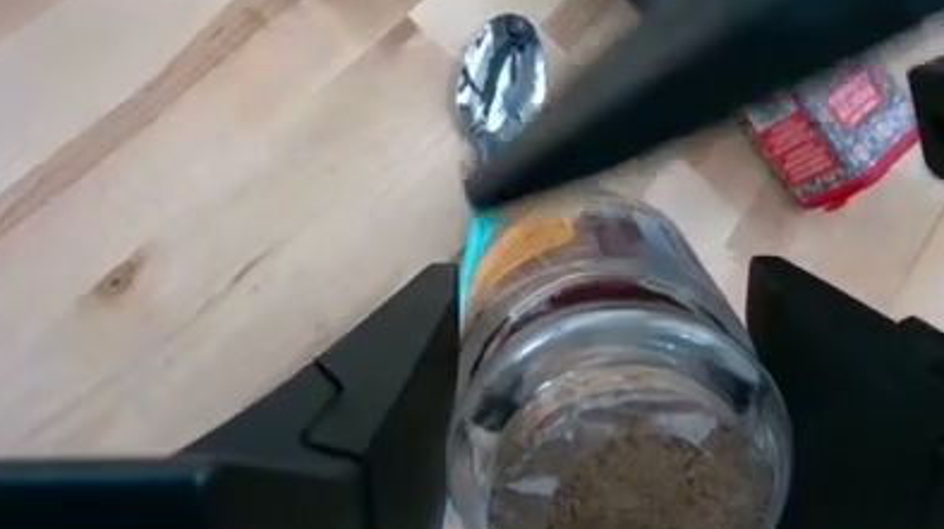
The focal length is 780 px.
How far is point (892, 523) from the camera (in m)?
0.07
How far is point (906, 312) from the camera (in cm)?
38.4
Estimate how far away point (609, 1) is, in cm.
38.1
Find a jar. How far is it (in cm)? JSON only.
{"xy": [621, 436], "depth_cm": 7.4}
